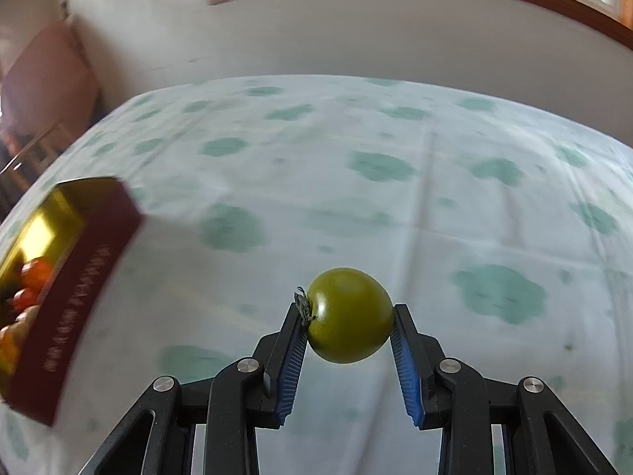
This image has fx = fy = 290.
What is the depth value of the green tomato near 352,308?
=> Looks like 0.098 m.
I'm curious how wide the green tomato near 352,308 is.
=> Approximately 0.030 m.
